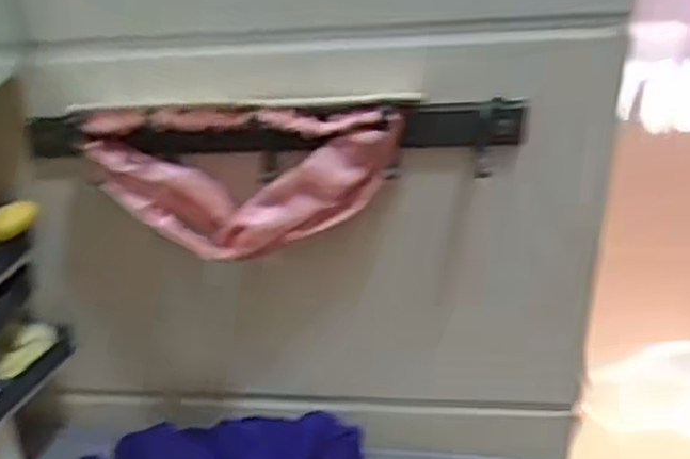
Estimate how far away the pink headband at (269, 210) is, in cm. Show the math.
Edges: (81, 151), (398, 151)
True size: about 21.3 cm
Apparent size = 398 - 81 = 317 px
Focal length: about 840 px
Distance = focal length * true size / apparent size = 840 * 21.3 / 317 = 56.4 cm
